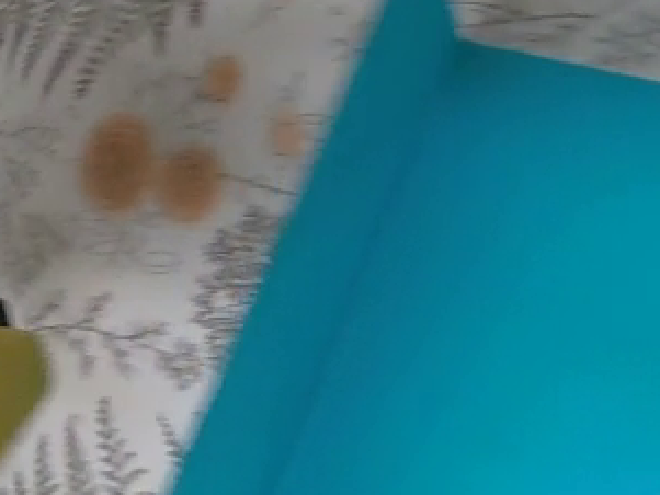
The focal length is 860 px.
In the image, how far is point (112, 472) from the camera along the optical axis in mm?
310

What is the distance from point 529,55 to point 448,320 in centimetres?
7.8

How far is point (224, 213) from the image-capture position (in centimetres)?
30.1

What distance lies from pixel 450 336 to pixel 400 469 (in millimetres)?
42

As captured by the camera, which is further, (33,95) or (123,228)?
(33,95)

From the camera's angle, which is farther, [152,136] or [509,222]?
[152,136]

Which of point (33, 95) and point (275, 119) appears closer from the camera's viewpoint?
point (275, 119)

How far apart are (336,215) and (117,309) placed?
133 mm

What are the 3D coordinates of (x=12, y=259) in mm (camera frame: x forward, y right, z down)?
(357, -138, 5)

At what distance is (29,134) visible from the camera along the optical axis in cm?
36.2

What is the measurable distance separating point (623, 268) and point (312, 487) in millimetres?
111

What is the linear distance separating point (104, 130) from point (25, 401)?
0.180 metres

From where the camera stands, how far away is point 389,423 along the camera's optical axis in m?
0.256

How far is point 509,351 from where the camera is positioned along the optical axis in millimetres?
242

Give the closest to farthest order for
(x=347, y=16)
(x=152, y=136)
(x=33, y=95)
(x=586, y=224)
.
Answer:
(x=586, y=224), (x=347, y=16), (x=152, y=136), (x=33, y=95)

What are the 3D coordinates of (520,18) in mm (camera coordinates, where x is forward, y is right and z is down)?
(255, 54, -65)

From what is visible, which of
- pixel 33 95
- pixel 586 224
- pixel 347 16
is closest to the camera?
pixel 586 224

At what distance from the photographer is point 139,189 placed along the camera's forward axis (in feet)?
1.061

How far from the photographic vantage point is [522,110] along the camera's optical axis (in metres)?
0.251

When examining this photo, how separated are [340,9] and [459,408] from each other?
135 mm

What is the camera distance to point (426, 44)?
23.5cm

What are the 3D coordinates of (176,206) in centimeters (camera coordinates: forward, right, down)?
(31.2, -5.7, -1.5)

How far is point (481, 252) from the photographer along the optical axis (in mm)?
250
